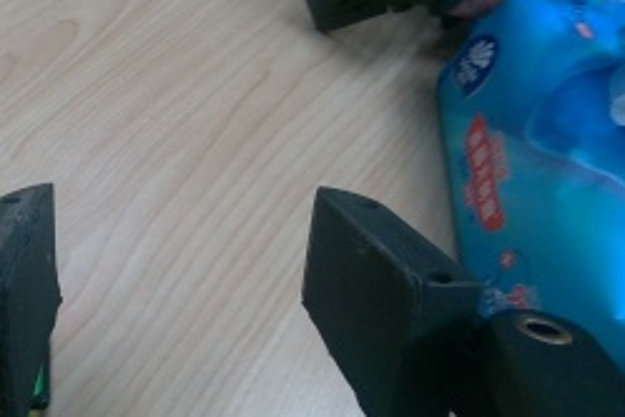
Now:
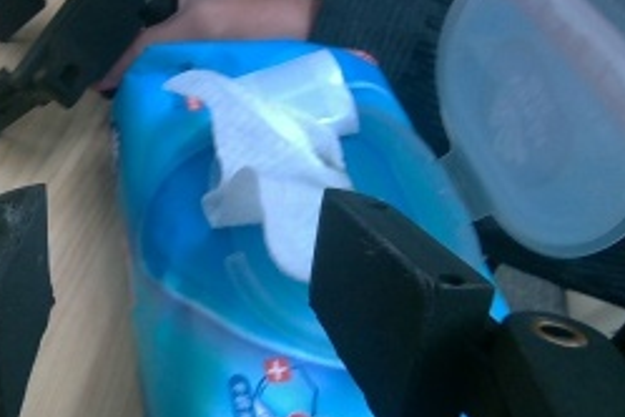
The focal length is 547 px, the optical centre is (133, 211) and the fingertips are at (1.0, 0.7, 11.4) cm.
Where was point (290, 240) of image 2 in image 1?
out of view
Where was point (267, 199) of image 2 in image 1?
out of view
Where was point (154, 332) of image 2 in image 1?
[546, 190]
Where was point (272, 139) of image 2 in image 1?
out of view
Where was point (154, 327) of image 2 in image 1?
[546, 186]
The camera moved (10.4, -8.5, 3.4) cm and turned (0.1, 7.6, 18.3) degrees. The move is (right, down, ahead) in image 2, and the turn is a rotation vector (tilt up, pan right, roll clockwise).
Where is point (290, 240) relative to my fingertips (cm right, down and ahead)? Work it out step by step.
Same point in image 1: out of view, so can't triangulate
Estimated depth ≈ 15.7 cm
Right of the camera = (x − centre x) × depth ÷ focal length = (290 − 133) × 15.7 ÷ 547 = 4.5 cm
Down from the camera = (y − centre y) × depth ÷ focal length = (240 − 211) × 15.7 ÷ 547 = 0.8 cm
Offset = (right, down, depth) − fingertips = (4.5, 0.8, 15.7) − (1.0, 0.7, 11.4) = (3.5, 0.1, 4.3) cm
Between the fingers? no
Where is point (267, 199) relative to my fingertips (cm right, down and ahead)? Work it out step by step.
Same point in image 1: out of view, so can't triangulate
Estimated depth ≈ 15.8 cm
Right of the camera = (x − centre x) × depth ÷ focal length = (267 − 133) × 15.8 ÷ 547 = 3.9 cm
Down from the camera = (y − centre y) × depth ÷ focal length = (199 − 211) × 15.8 ÷ 547 = -0.3 cm
Offset = (right, down, depth) − fingertips = (3.9, -0.3, 15.8) − (1.0, 0.7, 11.4) = (2.9, -1.0, 4.4) cm
Between the fingers? no
